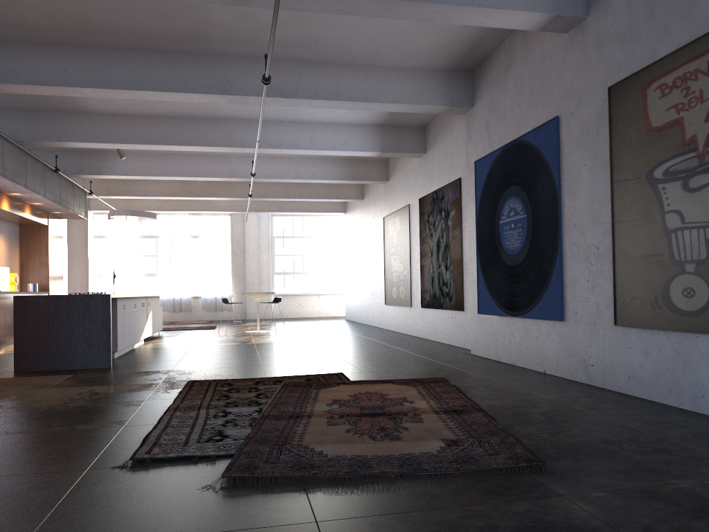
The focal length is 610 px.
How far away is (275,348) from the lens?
1033 centimetres

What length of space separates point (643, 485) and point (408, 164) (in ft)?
34.0

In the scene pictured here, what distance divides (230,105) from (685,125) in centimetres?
732

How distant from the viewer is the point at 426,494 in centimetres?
281

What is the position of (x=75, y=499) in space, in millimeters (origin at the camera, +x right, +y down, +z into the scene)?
(-1404, 1016, 2827)

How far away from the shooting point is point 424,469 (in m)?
3.13

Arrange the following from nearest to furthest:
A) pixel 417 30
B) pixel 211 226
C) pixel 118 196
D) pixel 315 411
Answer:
pixel 315 411, pixel 417 30, pixel 118 196, pixel 211 226

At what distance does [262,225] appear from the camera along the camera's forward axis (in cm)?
2197

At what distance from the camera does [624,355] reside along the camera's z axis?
5.31 metres

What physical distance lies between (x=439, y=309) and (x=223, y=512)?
8.35m

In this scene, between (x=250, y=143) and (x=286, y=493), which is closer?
(x=286, y=493)

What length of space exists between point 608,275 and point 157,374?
201 inches

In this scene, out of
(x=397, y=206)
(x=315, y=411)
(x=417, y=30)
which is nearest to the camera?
(x=315, y=411)

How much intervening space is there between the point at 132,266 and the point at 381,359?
50.1 feet

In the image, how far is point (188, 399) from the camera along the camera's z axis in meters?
5.34

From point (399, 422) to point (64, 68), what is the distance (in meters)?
6.20

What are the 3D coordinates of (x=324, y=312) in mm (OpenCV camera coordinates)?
(-2069, 1202, 22577)

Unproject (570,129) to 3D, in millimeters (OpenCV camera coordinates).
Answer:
(1890, -1493, 6096)

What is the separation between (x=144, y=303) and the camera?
11.7m

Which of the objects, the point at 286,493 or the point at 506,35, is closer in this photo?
the point at 286,493

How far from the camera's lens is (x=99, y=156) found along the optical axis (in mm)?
12873

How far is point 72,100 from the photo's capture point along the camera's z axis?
374 inches

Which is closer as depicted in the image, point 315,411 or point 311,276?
point 315,411
